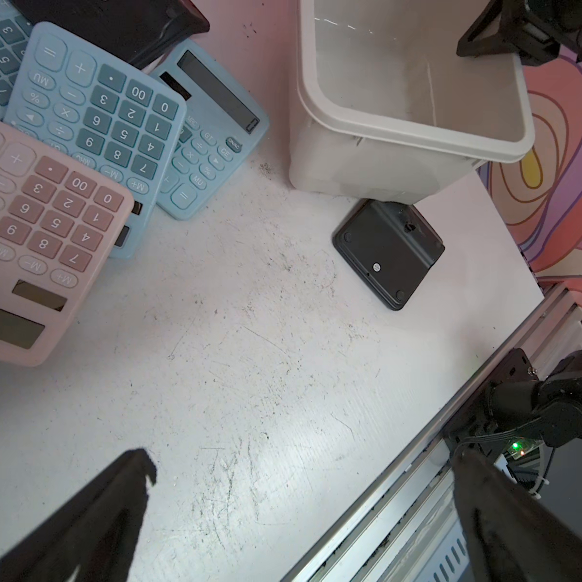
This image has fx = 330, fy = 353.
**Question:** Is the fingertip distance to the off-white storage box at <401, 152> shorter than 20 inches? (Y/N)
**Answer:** Y

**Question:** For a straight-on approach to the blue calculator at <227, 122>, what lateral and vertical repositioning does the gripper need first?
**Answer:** Left by 2.9 inches, up by 3.0 inches

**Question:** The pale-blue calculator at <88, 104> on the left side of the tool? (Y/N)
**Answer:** Y

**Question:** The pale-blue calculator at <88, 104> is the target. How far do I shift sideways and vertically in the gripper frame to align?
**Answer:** Left by 6.6 inches, up by 3.6 inches

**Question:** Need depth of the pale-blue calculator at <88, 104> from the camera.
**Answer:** Approximately 10.3 inches

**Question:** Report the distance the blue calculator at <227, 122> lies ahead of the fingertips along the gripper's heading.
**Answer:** Approximately 12.5 inches

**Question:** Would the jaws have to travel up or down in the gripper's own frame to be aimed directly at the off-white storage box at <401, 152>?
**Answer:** Up

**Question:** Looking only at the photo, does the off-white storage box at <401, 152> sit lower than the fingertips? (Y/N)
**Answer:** N

